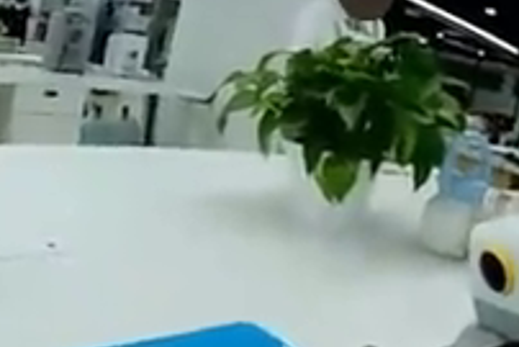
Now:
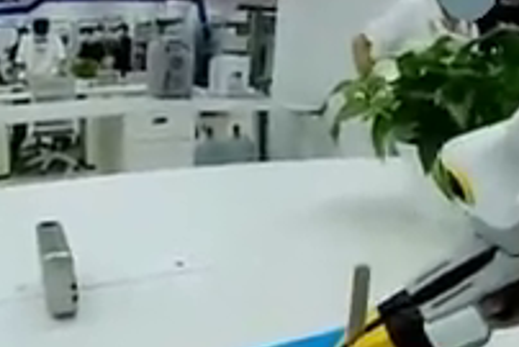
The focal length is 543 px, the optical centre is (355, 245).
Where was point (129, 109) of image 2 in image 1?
[23, 79]
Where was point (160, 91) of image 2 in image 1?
[55, 63]
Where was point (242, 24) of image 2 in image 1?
[147, 4]
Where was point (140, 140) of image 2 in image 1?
[28, 111]
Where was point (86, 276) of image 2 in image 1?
out of view
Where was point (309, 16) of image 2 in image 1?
[215, 5]
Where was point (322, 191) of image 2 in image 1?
[203, 182]
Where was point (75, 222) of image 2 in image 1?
out of view
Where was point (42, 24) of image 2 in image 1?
out of view
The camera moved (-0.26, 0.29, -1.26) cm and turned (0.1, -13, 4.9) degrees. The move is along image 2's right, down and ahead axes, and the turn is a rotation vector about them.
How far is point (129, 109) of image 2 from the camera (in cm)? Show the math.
Match in image 1: (23, 79)
Lens distortion: too large to triangulate
Depth by eye ≈ 246.1 cm
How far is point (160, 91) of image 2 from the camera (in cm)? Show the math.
Match in image 1: (55, 63)
Lens distortion: too large to triangulate
Depth by eye ≈ 309.5 cm
